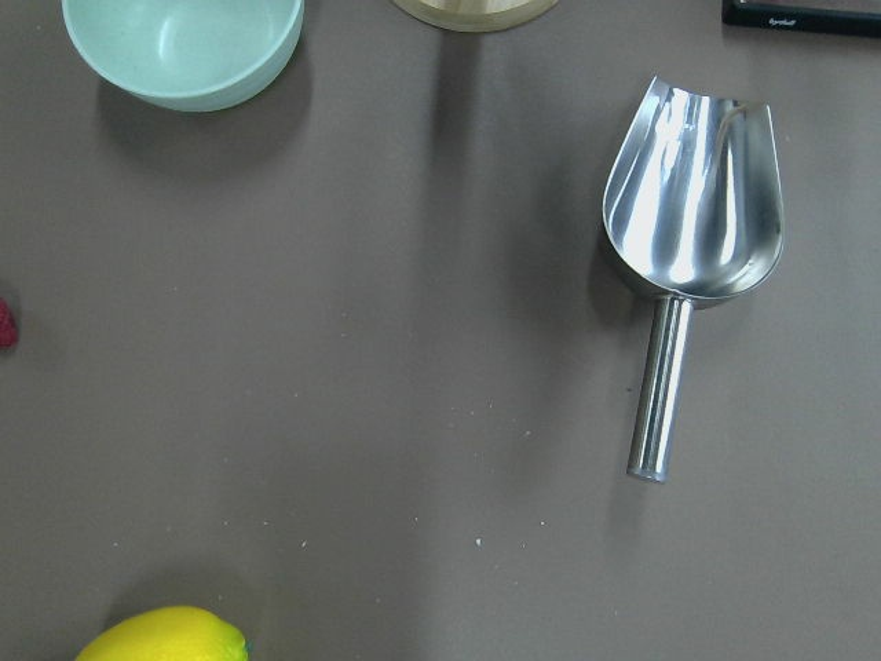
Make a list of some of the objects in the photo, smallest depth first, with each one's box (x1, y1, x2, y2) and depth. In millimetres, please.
metal scoop: [603, 78, 783, 482], 357 mm
red raspberry: [0, 299, 18, 348], 367 mm
light green bowl: [62, 0, 304, 112], 395 mm

